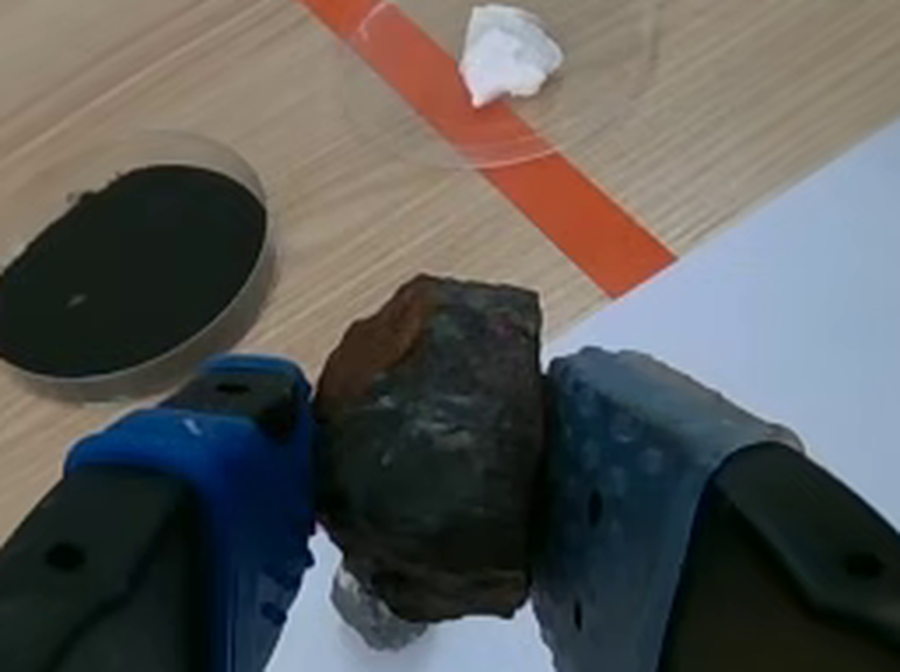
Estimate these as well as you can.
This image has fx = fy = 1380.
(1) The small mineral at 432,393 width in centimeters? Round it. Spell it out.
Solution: Two centimetres
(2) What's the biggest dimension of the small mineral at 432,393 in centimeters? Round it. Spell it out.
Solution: Three centimetres
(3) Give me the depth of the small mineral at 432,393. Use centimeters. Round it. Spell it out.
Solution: Twelve centimetres
